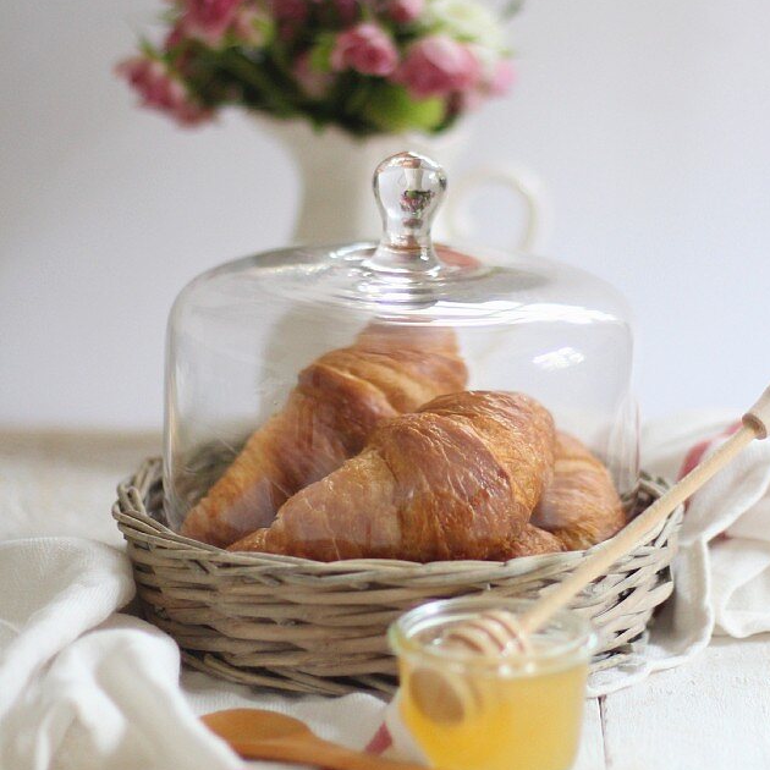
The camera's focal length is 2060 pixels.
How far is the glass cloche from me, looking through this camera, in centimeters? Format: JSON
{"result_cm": 89.7}
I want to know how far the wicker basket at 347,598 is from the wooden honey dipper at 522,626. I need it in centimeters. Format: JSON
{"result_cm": 8.3}
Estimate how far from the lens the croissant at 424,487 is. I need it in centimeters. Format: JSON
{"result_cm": 82.9}
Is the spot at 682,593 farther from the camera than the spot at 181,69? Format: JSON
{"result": false}
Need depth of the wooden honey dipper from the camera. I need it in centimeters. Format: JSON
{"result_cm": 76.5}
